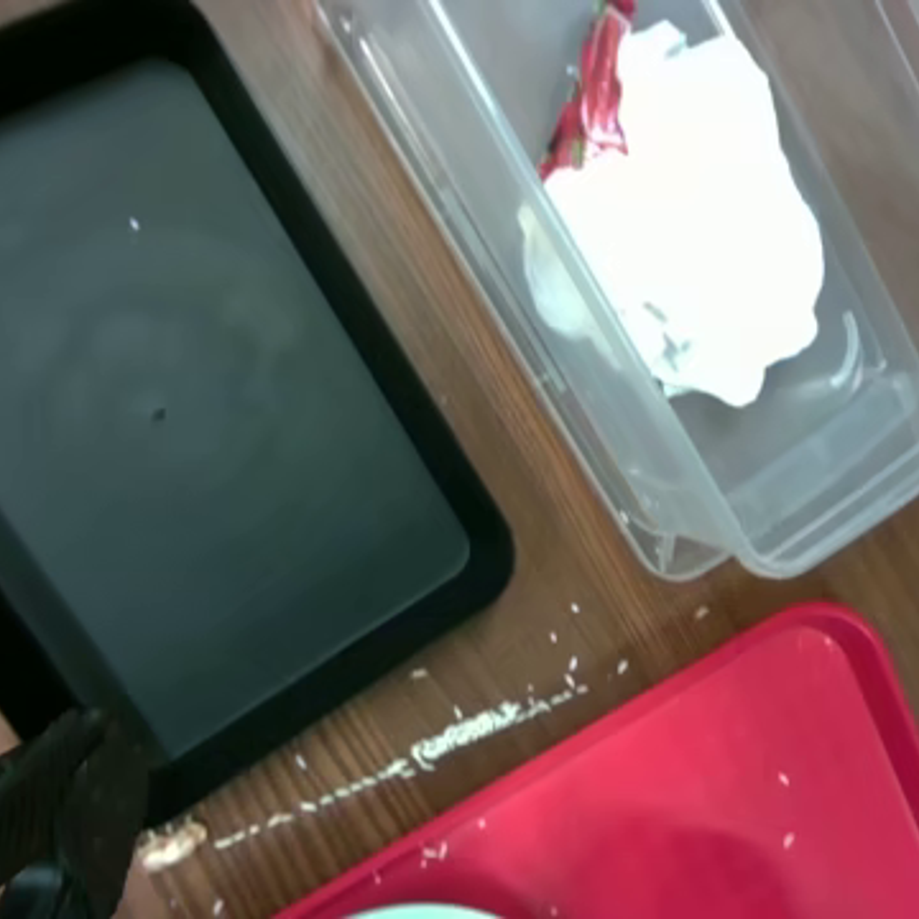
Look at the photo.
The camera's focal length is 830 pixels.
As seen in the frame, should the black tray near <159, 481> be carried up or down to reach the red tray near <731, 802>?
down

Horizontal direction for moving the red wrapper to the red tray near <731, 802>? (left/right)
right

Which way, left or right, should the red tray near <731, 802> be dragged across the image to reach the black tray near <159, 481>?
left

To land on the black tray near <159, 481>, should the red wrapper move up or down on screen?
down

